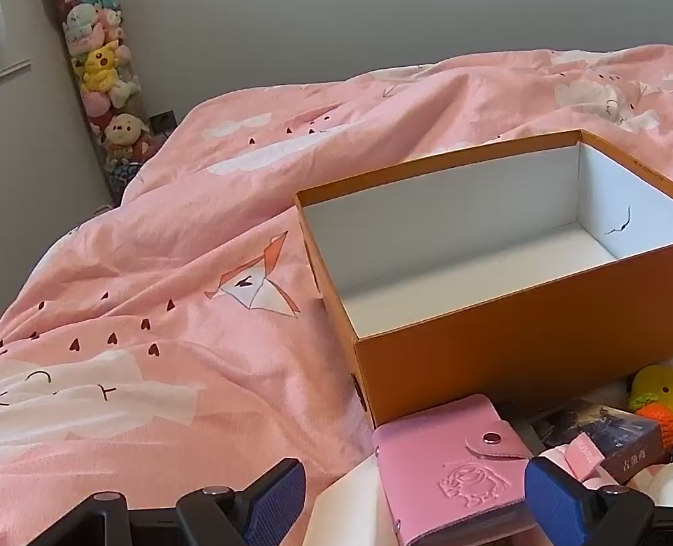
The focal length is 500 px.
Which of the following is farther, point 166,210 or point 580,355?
point 166,210

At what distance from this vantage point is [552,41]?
1910mm

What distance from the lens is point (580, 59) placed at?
112.3cm

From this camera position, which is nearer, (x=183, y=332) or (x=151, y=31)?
(x=183, y=332)

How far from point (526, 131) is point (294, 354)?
40.7 cm

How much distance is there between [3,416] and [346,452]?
0.250 m

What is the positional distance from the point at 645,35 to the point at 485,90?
1.891 metres

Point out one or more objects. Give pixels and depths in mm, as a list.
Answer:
- bed (146, 276): 532 mm
- pink card wallet (457, 475): 227 mm
- orange box (547, 329): 301 mm

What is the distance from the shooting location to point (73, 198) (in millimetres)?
1831

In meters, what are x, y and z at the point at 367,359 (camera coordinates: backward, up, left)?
(-0.274, -0.048, -0.017)

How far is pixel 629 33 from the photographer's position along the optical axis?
183.2 centimetres

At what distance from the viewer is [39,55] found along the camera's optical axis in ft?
5.297

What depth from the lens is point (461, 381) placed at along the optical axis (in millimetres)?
306

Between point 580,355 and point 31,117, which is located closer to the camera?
point 580,355

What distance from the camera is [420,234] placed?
1.638 ft

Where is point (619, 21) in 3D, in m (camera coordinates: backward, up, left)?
(-1.811, 1.224, -1.218)

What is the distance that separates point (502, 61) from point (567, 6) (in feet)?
3.805

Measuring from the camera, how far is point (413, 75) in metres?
1.060
